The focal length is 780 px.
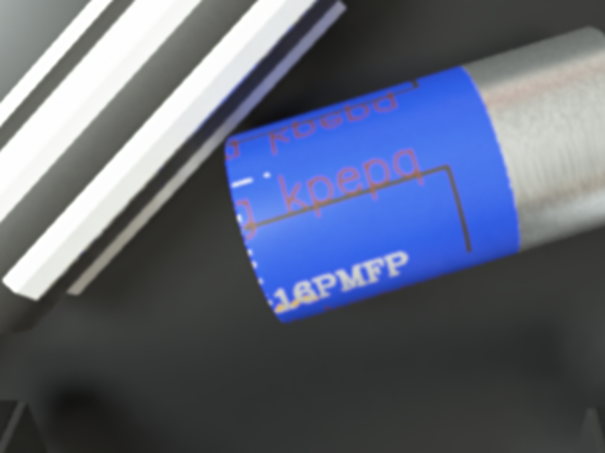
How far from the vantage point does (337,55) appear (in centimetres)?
11.3

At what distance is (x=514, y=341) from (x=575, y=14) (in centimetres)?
5.1

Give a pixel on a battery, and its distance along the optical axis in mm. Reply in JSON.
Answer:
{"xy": [443, 173], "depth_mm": 91}

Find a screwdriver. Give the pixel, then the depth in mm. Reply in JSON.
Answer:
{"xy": [106, 126], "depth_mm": 94}

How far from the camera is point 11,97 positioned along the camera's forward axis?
3.96 inches

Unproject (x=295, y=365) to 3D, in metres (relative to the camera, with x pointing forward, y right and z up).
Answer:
(0.125, -0.001, -0.022)

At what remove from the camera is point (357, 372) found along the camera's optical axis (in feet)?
0.410

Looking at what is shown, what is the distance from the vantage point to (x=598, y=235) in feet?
0.390

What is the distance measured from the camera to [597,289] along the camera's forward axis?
121 mm

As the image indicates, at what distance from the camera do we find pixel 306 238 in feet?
0.304

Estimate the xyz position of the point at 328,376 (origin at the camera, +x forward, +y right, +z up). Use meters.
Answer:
(0.125, 0.004, -0.024)

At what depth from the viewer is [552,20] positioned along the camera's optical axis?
0.111 m

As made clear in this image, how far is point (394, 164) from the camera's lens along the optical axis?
9.1cm

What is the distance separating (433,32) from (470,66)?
16 mm
